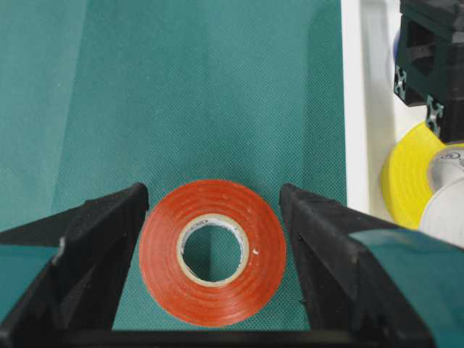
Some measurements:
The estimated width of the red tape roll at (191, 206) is 7.3 cm.
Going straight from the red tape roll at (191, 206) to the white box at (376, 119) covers 12.4 cm.
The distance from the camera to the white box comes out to 27.9 cm.
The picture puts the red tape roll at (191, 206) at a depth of 24.4 cm.
